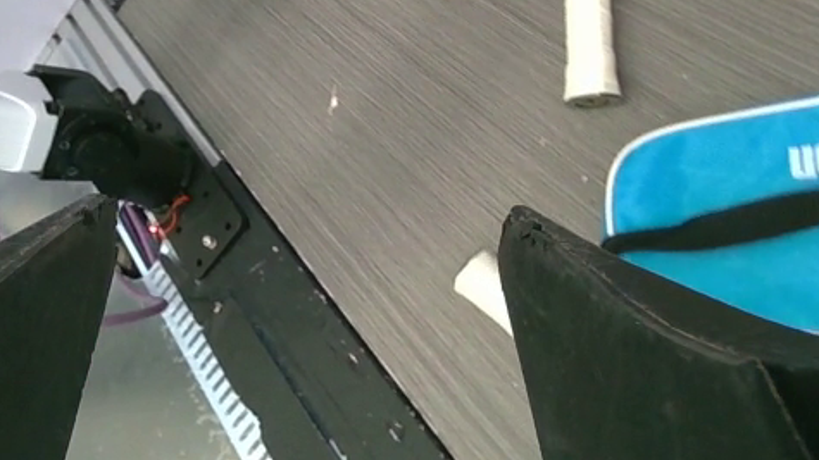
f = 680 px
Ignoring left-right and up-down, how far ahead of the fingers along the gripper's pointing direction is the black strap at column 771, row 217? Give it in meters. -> 0.091 meters
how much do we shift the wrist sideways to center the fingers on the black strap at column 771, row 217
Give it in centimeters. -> 21.7 centimeters to the right
